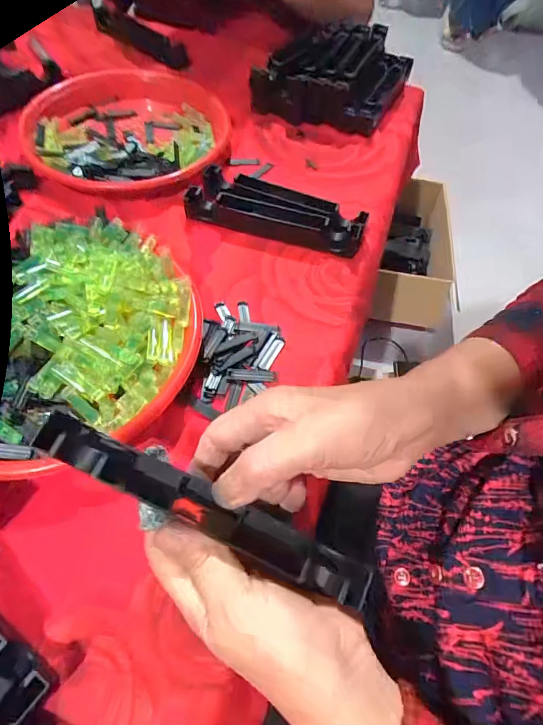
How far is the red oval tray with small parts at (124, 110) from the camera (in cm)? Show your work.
Edge pixels: (19, 132), (231, 132)
True size ≈ 26.8 cm
Size in pixels = 231 − 19 = 212 px
Focal length ≈ 430 px
Distance from the camera = focal length × true size ÷ size in pixels = 430 × 26.8 ÷ 212 = 54.4 cm
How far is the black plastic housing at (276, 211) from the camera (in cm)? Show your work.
Edge pixels: (185, 191), (362, 239)
True size ≈ 20.6 cm
Size in pixels = √((362 − 185)² + (239 − 191)²) = 183 px
Distance from the camera = focal length × true size ÷ size in pixels = 430 × 20.6 ÷ 183 = 48.4 cm
